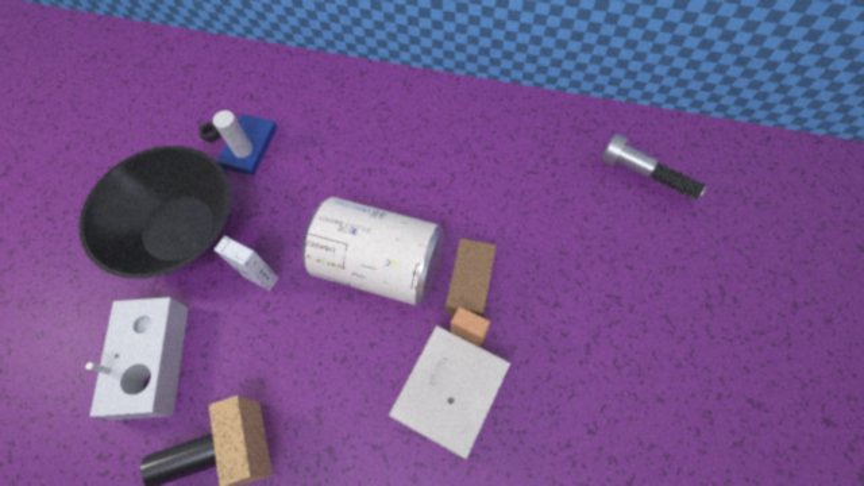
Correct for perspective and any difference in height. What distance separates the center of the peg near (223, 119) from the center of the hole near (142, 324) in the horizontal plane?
20.1 centimetres.
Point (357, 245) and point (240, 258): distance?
9.8 centimetres.
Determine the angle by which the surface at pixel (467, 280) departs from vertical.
90 degrees.
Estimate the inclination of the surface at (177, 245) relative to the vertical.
90 degrees.
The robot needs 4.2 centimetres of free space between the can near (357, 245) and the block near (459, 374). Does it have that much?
No.
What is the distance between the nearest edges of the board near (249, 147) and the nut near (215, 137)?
1.6 centimetres.
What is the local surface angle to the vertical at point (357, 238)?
79 degrees.
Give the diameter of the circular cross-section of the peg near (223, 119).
2.0 centimetres.
